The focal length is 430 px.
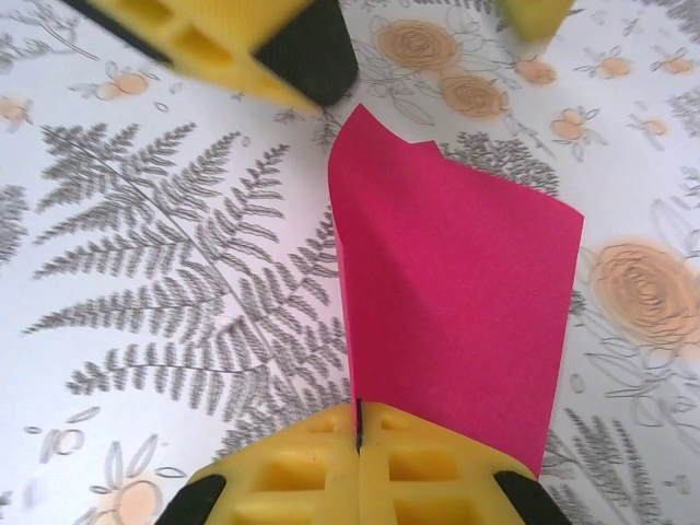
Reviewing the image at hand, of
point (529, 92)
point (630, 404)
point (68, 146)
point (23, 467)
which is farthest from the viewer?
point (529, 92)

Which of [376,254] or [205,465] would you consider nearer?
[205,465]

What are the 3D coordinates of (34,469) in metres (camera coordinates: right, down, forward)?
(-0.078, 0.051, 0.103)

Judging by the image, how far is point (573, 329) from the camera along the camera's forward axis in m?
0.13

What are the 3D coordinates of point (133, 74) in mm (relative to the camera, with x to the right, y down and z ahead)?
(-92, -79, 178)

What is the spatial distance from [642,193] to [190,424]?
0.593 feet

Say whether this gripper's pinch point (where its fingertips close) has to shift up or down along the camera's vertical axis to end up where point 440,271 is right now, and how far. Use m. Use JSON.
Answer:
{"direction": "up", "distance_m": 0.032}

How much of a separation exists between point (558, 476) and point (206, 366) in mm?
100

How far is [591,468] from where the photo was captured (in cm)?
11.4

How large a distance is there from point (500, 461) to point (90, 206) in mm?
145

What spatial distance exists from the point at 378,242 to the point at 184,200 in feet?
0.23

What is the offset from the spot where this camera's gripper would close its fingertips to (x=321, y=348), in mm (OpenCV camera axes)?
(-11, -10, 31)

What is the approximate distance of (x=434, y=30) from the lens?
8.35 inches

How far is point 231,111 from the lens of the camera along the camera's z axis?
17.1 cm

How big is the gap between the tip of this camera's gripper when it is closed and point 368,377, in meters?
0.03

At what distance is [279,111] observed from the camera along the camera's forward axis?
173 millimetres

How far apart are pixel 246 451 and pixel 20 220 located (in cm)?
12.2

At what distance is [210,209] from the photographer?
146mm

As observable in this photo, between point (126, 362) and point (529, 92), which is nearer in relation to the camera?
point (126, 362)

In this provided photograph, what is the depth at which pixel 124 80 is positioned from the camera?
175 millimetres

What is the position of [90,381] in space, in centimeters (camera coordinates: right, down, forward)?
(-7.1, 3.2, 11.5)

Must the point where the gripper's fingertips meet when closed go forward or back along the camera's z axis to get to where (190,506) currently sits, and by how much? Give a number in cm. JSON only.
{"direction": "back", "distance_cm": 3.8}

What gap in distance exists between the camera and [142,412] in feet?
0.37

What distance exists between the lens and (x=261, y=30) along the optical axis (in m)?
0.08

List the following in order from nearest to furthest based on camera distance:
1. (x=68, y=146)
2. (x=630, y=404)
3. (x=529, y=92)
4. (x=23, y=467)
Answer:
(x=23, y=467), (x=630, y=404), (x=68, y=146), (x=529, y=92)
